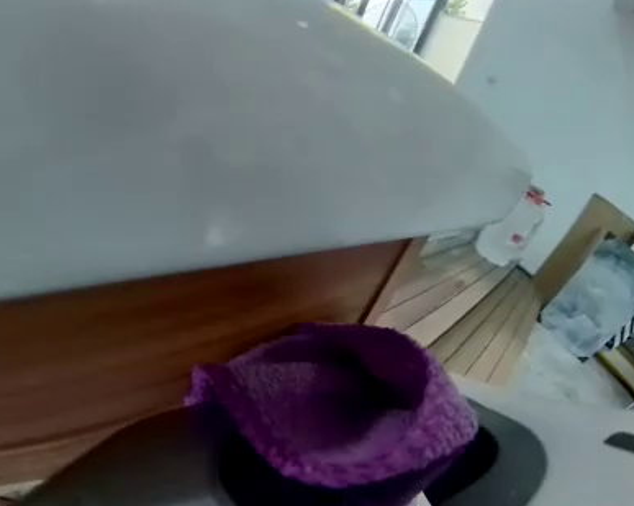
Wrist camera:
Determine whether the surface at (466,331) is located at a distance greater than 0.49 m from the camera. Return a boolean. True
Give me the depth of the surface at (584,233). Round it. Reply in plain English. From the viewpoint of this photo, the surface at (584,233) is 1.3 m away.
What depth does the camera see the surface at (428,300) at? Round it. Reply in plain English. Measured from the camera, the surface at (428,300) is 0.9 m away.
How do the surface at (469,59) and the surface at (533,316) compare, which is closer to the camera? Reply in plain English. Of the surface at (469,59) and the surface at (533,316), nearest the camera position is the surface at (533,316).
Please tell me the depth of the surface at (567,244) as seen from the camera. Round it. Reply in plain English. The range from the camera to the surface at (567,244) is 1.4 m.
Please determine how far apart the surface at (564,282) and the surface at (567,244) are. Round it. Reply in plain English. The straight-line distance between the surface at (564,282) and the surface at (567,244) is 0.5 m.
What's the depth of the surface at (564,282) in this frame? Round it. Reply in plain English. The depth of the surface at (564,282) is 1.2 m.
